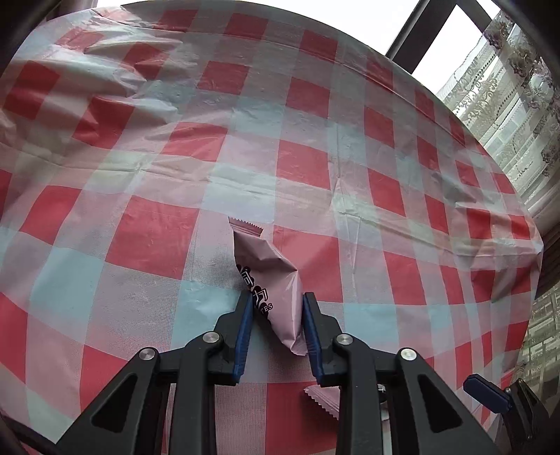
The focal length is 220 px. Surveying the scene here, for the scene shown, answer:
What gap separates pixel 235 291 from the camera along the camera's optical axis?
0.430 feet

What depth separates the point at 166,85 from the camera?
0.184 meters

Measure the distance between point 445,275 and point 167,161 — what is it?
343mm

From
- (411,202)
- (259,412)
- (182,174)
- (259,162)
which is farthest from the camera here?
(411,202)

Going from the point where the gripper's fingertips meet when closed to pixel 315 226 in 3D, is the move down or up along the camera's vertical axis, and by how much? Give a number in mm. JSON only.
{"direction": "up", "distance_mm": 47}

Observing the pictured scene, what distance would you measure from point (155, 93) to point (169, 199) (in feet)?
0.516

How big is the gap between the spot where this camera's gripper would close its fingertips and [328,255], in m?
0.063

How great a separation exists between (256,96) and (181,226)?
0.190 m

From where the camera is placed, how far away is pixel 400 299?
0.566ft

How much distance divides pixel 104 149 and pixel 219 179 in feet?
0.430

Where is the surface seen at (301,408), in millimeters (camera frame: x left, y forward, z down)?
(-16, 103, 105)

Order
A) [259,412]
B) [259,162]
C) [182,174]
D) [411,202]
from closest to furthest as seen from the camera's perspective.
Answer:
1. [259,412]
2. [182,174]
3. [259,162]
4. [411,202]

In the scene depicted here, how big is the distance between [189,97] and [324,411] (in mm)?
324

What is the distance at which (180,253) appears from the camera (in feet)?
0.429

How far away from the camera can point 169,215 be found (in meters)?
0.141

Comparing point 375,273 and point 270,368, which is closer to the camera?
point 270,368

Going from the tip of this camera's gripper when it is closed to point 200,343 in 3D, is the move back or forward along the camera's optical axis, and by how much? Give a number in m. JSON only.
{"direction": "back", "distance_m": 0.058}

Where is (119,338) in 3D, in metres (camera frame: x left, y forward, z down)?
(0.091, 0.091, 0.057)

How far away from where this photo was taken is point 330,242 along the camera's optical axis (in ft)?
0.582

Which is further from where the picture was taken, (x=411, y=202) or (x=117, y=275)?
(x=411, y=202)

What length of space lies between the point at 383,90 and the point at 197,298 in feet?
1.253

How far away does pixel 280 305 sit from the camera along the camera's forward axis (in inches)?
4.25

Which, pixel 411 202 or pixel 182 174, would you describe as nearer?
pixel 182 174

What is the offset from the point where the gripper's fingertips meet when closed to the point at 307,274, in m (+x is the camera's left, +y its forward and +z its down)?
(-0.023, 0.024, -0.010)

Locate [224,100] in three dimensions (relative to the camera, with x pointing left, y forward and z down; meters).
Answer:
(0.062, 0.210, -0.166)

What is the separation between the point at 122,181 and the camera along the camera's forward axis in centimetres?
14.1

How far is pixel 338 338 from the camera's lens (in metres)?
0.077
